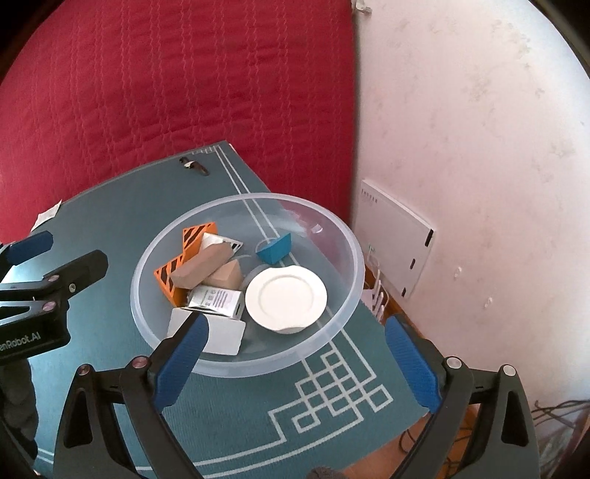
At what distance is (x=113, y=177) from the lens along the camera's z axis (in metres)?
0.532

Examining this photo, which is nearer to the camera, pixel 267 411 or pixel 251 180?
pixel 267 411

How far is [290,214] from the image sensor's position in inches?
11.22

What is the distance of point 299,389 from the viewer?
0.142 meters

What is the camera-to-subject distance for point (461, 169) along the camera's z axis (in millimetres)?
462

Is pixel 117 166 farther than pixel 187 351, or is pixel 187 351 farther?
pixel 117 166

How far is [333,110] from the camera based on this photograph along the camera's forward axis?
72.3 cm

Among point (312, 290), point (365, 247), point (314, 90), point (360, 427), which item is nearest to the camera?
point (360, 427)

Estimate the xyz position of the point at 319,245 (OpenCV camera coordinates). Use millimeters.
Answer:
(27, -4, 254)

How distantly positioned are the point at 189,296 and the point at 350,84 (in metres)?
0.882

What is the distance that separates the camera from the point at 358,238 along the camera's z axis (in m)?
1.035

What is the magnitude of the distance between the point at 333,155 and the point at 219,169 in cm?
53.0

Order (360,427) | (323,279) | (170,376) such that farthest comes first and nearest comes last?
(323,279) → (360,427) → (170,376)

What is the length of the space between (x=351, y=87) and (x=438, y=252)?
2.218 ft

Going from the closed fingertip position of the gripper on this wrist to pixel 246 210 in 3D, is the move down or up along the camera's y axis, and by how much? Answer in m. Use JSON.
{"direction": "up", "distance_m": 0.087}

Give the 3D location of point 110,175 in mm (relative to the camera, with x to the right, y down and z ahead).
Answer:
(-599, -238, 529)

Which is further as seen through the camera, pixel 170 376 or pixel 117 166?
pixel 117 166

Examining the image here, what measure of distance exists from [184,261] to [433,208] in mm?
681

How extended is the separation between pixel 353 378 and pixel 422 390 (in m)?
0.093

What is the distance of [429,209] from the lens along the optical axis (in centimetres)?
61.9

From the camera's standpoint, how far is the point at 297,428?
0.391 feet

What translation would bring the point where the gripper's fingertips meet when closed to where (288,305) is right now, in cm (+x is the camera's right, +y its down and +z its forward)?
(-0.6, 0.8, 4.8)

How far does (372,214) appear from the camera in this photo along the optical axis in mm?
890

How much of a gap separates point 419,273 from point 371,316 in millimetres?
646

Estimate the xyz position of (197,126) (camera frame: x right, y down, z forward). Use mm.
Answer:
(-302, -380, 582)

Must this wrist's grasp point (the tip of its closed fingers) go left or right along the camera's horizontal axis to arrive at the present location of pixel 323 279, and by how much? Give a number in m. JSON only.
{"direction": "right", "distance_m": 0.027}

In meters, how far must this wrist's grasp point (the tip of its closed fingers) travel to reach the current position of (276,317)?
0.044
